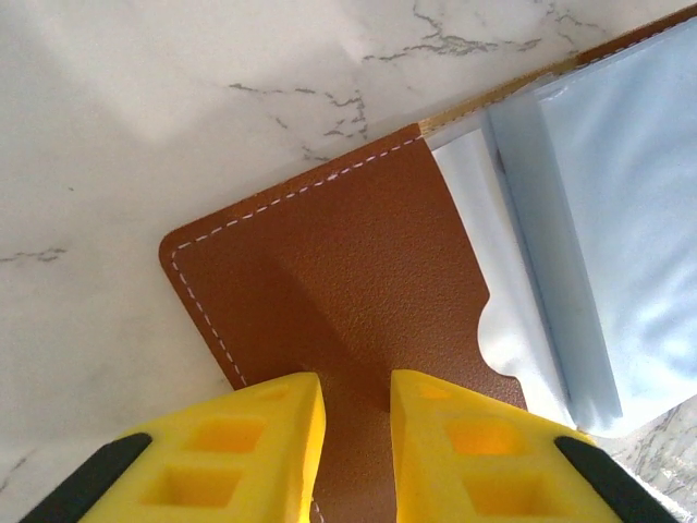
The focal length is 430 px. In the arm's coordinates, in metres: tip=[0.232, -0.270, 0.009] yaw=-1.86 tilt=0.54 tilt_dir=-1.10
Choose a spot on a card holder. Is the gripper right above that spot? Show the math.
Card holder: at (339, 283)
Going straight down, the gripper lands at: (351, 392)
Offset right in the picture ≈ -0.003 m
Offset up in the picture ≈ 0.025 m
Picture right, in the arm's axes = (cos(yaw), sin(yaw)) = (cos(-1.86), sin(-1.86)) = (-0.285, -0.958)
Picture up, in the arm's axes = (-sin(yaw), cos(yaw)) = (0.958, -0.285)
Move = offset right × picture right + offset up × picture up = -0.003 × (-0.285, -0.958) + 0.025 × (0.958, -0.285) = (0.025, -0.004) m
New position = tip + move = (0.232, -0.270) + (0.025, -0.004) = (0.257, -0.274) m
Length of the move = √(0.025² + (-0.004)²) = 0.025 m
Lined up (within 0.02 m)? 0.025 ≥ 0.02, so no
